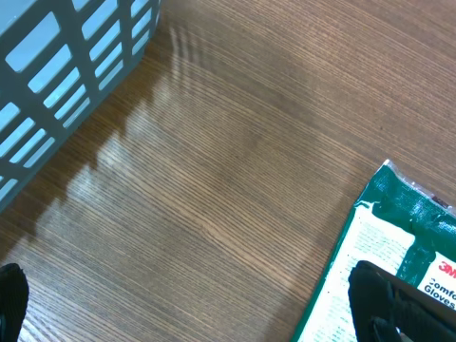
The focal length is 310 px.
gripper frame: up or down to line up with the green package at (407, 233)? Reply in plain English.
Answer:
To aim directly at the green package at (407, 233), the end effector must shift, in its own frame, down.
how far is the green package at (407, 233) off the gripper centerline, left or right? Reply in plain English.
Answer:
Relative to the jaws, the side-to-side position of the green package at (407, 233) is 18.3 cm right.
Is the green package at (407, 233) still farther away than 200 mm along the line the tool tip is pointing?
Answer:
No.
